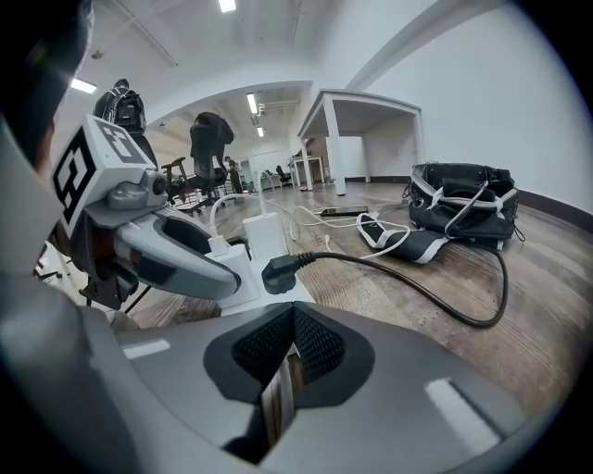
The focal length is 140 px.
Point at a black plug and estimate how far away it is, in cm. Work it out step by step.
Location: (279, 277)
Opposite edges: (267, 292), (296, 255)
Span in the image = √((296 − 267)² + (292 − 255)²) = 47 px
Actual span ≈ 4.9 cm
Distance = focal length × actual span ÷ span in the image = 140 × 4.9 ÷ 47 = 14.6 cm
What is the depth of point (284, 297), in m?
0.141
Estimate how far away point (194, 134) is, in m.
1.107
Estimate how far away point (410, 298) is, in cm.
12.2
